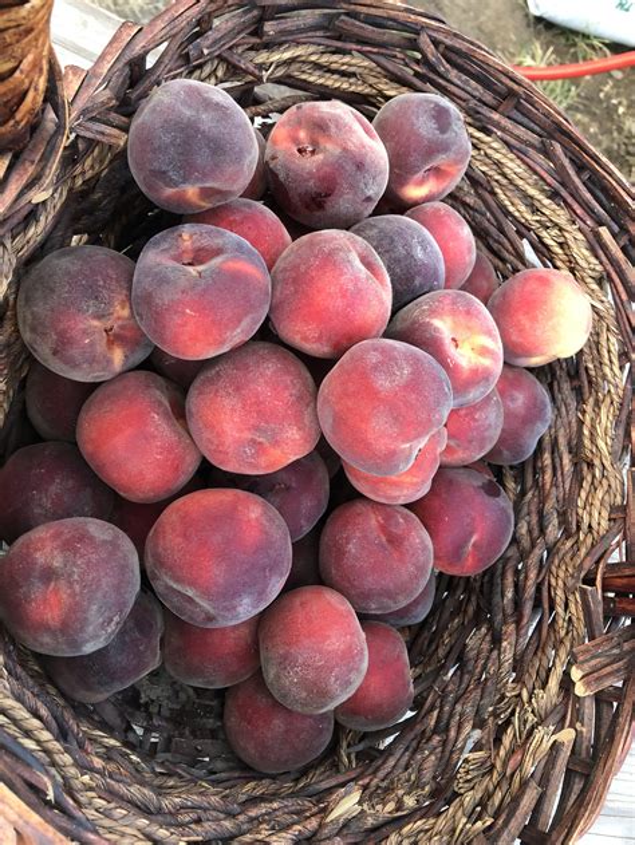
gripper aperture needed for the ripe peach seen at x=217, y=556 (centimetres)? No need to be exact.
7 centimetres
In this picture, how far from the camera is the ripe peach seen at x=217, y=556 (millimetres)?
596 millimetres
